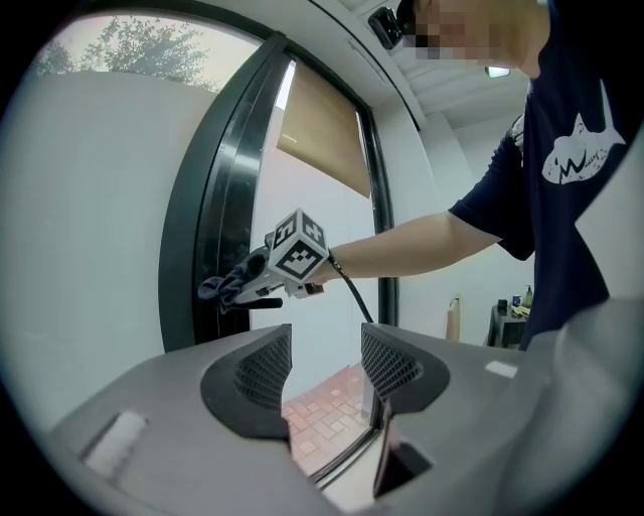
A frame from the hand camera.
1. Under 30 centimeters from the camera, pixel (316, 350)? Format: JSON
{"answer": false}
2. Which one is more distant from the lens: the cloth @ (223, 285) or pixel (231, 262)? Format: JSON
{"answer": "pixel (231, 262)"}
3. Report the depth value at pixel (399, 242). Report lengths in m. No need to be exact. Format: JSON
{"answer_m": 0.24}
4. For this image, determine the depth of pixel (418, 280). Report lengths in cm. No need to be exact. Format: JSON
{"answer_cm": 79}
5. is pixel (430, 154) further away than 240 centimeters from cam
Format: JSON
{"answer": false}
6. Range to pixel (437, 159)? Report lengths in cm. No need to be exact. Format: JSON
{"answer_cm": 106}
